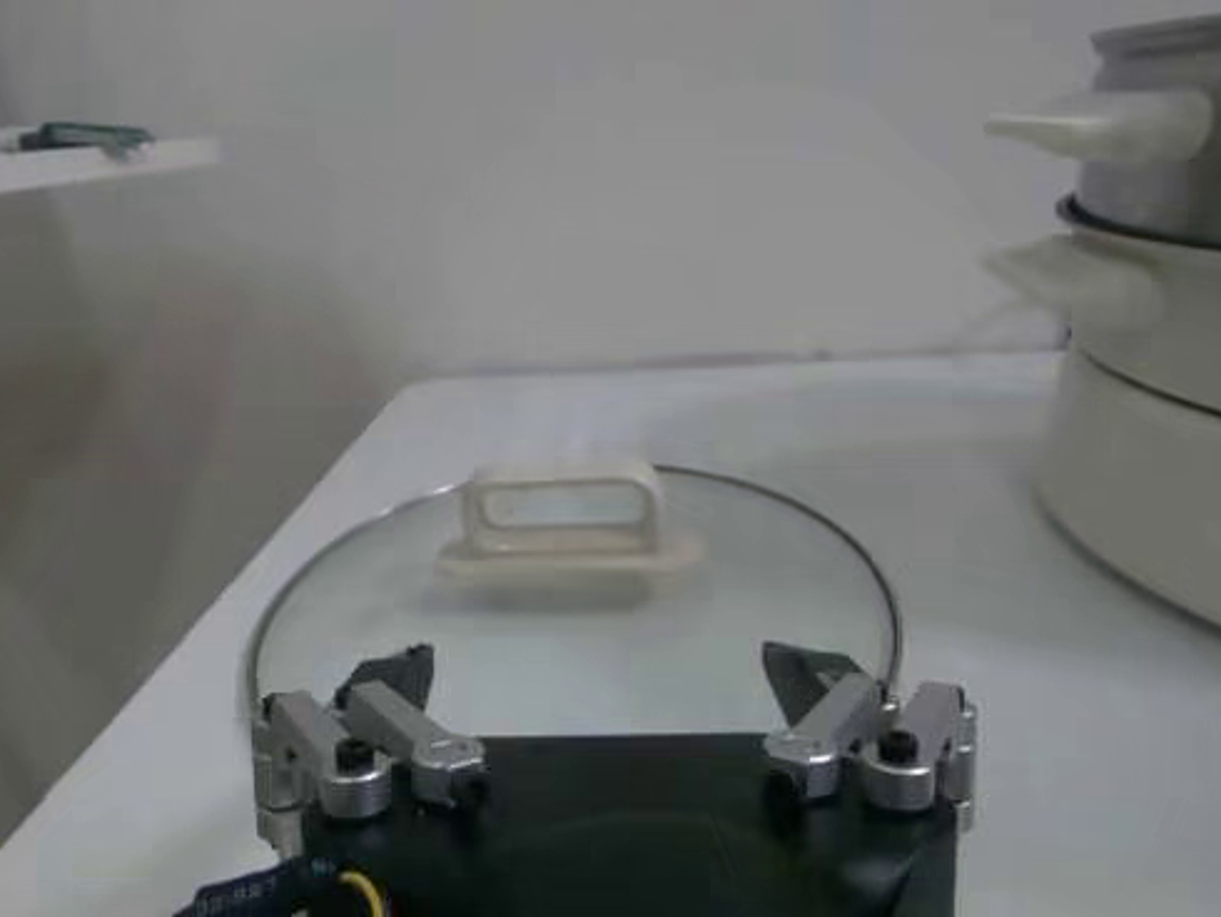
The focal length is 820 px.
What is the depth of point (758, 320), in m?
0.664
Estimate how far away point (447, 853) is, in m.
0.139
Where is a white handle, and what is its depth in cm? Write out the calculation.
Location: (1125, 128)
Endpoints: (985, 127), (1212, 127)
Size in pixels = 1212 − 985 = 227 px
Physical size ≈ 8.2 cm
Distance from the camera = focal length × physical size ÷ size in pixels = 820 × 8.2 ÷ 227 = 29.6 cm
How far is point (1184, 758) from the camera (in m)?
0.266
